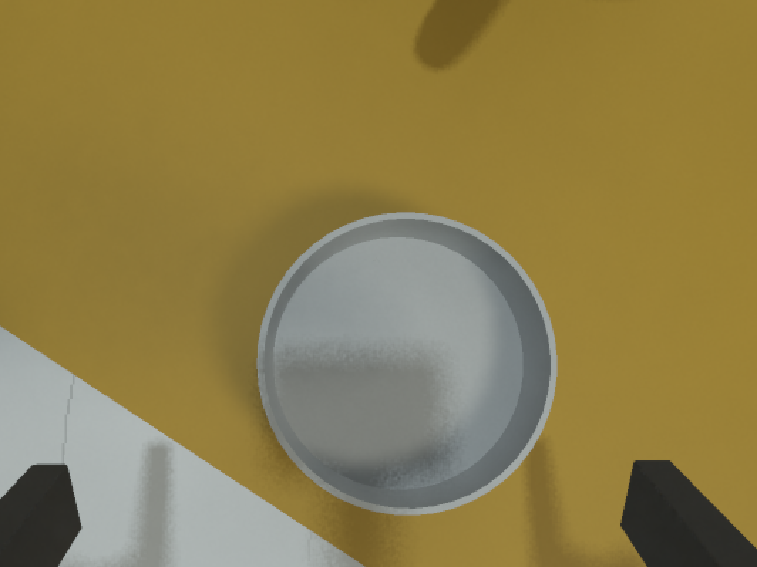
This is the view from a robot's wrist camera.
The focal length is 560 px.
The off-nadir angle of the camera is 11°.
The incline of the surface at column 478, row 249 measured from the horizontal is 85°.
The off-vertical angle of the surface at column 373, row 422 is 90°.
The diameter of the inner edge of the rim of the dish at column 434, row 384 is 6 cm.
